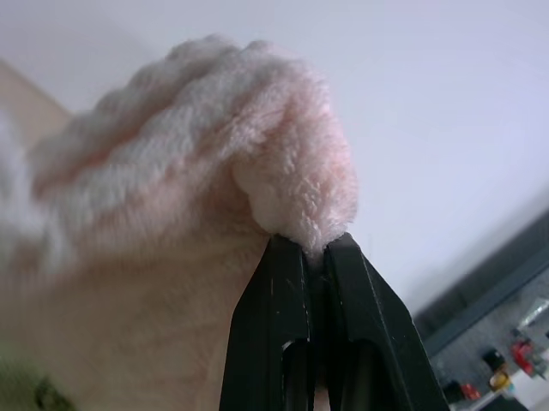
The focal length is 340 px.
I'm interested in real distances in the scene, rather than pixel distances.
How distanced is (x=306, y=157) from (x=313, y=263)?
0.024 meters

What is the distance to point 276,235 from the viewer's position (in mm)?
80

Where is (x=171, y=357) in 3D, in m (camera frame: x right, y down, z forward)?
(-0.031, 0.046, 0.100)

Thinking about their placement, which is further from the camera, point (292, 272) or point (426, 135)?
point (426, 135)

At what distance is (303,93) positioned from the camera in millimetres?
78

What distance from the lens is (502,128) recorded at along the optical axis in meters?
0.855

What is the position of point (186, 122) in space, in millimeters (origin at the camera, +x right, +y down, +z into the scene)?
(-22, -21, 82)

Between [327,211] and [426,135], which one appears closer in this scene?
[327,211]

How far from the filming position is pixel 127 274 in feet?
0.321

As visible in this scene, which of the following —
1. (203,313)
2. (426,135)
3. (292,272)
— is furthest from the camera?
(426,135)

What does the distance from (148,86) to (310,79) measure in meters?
0.049

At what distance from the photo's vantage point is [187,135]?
0.083 meters

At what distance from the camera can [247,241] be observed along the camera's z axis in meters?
0.092

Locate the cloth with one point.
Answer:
[197, 172]

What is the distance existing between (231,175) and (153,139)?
21mm

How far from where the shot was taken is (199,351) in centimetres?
9.8

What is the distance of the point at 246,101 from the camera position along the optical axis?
8.0 cm

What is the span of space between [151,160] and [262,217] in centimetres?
3.0
